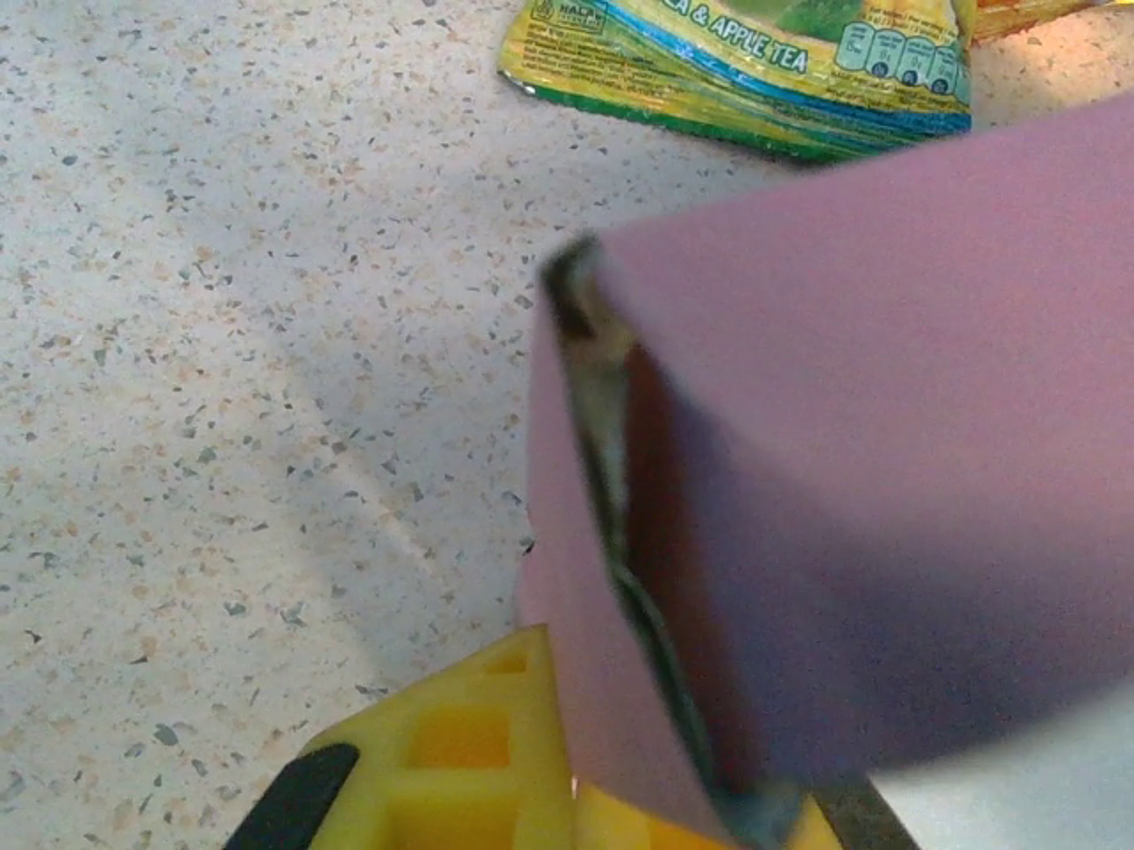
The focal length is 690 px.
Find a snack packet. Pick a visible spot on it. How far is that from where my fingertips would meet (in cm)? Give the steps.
Where the fingertips would meet: pixel (576, 677), depth: about 9.3 cm
Snack packet: pixel (828, 80), depth: about 18.9 cm
Ahead = object depth - fingertip depth = 18.9 - 9.3 = 9.6 cm
Right of the fingertips: about 7.1 cm
Down from the fingertips: about -12.9 cm
Straight-line distance = sqrt(ahead^2 + right^2 + down^2) = sqrt(9.6^2 + 7.1^2 + (-12.9)^2) = 17.6 cm
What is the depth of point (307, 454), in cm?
15.9
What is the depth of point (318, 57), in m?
0.196
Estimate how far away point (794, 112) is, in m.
0.194
